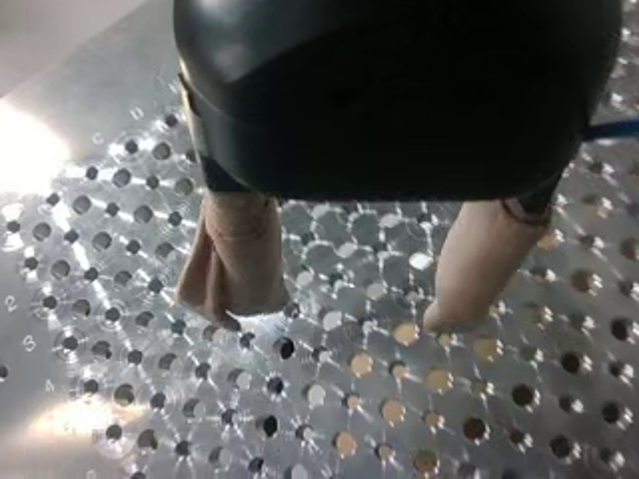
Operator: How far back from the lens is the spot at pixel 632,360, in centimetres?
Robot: Roughly 19.7 centimetres from the viewpoint.
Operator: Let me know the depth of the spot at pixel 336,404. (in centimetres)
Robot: Maybe 21.2 centimetres.
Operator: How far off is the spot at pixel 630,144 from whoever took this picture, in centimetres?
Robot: 21.8 centimetres from the camera.
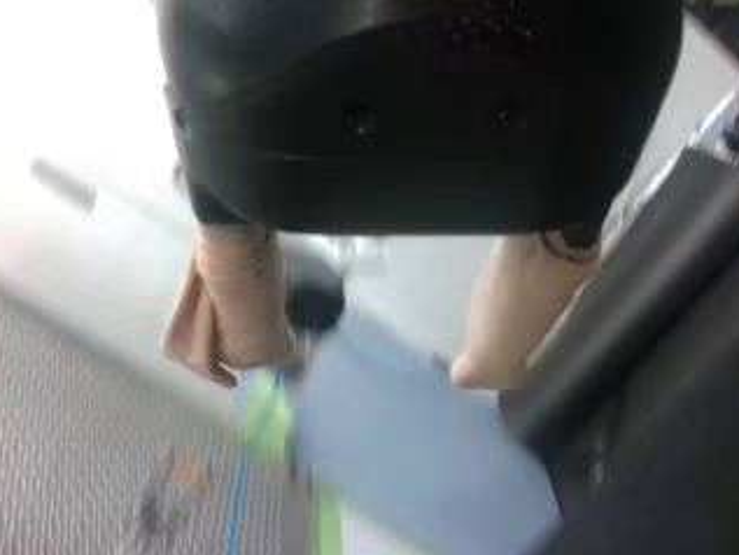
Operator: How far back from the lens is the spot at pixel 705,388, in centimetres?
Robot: Roughly 86.9 centimetres from the viewpoint.
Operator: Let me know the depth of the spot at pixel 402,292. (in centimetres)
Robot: Maybe 156.4 centimetres.
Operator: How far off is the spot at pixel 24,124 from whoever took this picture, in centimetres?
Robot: 118.0 centimetres from the camera.
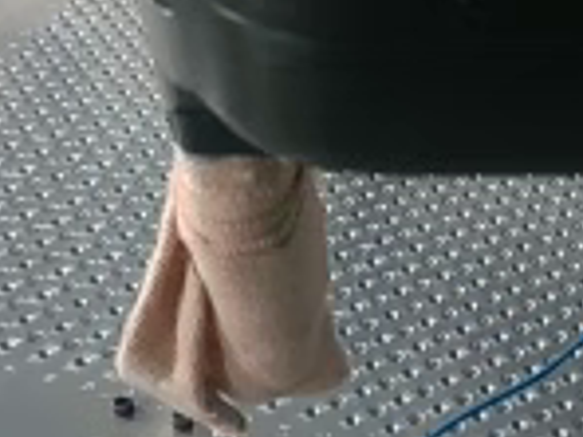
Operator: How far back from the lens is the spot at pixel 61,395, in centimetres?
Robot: Roughly 59.0 centimetres from the viewpoint.
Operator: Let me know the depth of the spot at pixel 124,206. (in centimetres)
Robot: Maybe 71.0 centimetres.
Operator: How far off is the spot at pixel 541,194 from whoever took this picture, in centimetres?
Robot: 72.4 centimetres from the camera.
